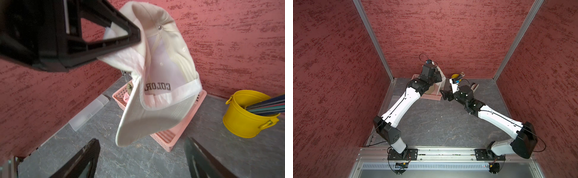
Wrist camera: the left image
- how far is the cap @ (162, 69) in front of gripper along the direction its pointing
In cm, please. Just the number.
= 11.4
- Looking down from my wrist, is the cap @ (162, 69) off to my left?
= No.
